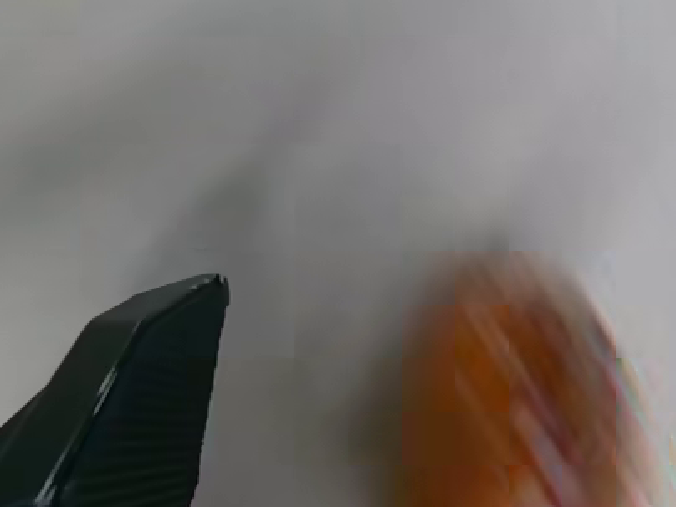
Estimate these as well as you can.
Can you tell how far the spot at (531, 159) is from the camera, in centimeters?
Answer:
17.5 centimeters
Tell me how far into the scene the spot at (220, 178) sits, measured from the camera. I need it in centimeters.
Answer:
14.8 centimeters
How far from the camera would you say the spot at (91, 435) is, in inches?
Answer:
2.5 inches
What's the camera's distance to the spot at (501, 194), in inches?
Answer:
6.6 inches
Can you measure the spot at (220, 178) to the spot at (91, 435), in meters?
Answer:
0.091 meters
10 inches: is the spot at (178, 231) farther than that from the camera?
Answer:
nope
